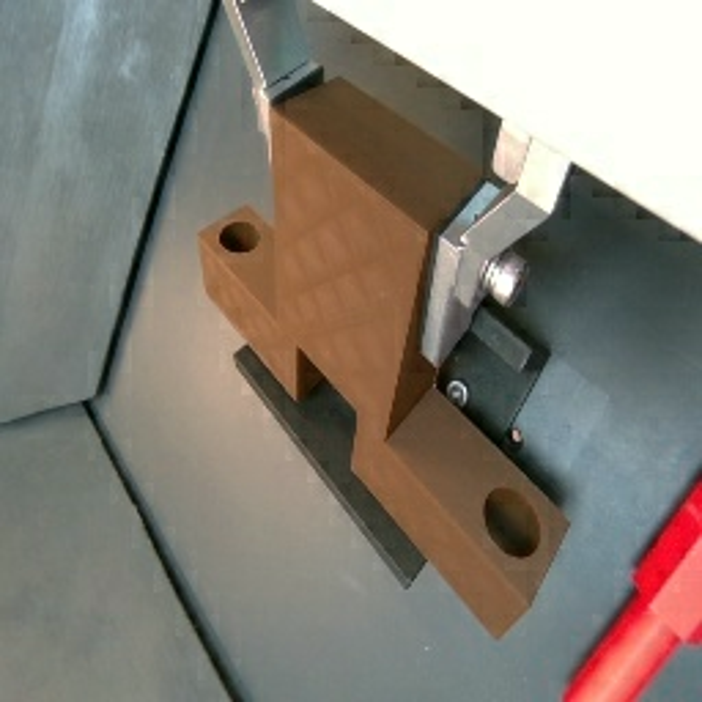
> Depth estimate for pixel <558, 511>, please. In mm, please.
About 146 millimetres.
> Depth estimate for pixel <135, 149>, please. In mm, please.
About 300 millimetres.
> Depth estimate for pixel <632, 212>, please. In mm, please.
About 161 millimetres.
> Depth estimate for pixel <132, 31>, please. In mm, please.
About 279 millimetres.
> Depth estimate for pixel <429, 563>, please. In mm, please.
About 202 millimetres.
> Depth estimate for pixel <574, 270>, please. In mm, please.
About 171 millimetres.
